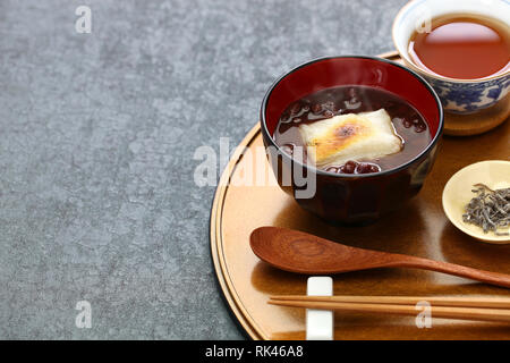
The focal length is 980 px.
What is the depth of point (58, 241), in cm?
74.5
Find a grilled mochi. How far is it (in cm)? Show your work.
Location: (350, 138)
Endpoints: (305, 143), (399, 136)
Apparent span = √((399 - 305)² + (143 - 136)²) = 94 px
Real span ≈ 6.0 cm
Distance from the camera = focal length × real span / apparent span = 980 × 6.0 / 94 = 62.6 cm
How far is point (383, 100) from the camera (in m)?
0.646
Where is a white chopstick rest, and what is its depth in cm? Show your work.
Location: (320, 315)
Endpoints: (319, 339), (320, 276)
Apparent span = √((320 - 319)² + (339 - 276)²) = 63 px
Real span ≈ 3.8 cm
Distance from the camera = focal length × real span / apparent span = 980 × 3.8 / 63 = 59.1 cm
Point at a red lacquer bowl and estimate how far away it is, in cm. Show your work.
Location: (340, 185)
Endpoints: (349, 56), (349, 224)
Apparent span = 224 - 56 = 168 px
Real span ≈ 10.5 cm
Distance from the camera = focal length × real span / apparent span = 980 × 10.5 / 168 = 61.2 cm
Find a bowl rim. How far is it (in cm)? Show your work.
Location: (355, 176)
Endpoints: (262, 112), (443, 124)
Apparent span = √((443 - 262)² + (124 - 112)²) = 181 px
Real span ≈ 11.1 cm
Distance from the camera = focal length × real span / apparent span = 980 × 11.1 / 181 = 60.1 cm
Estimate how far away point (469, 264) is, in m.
0.611
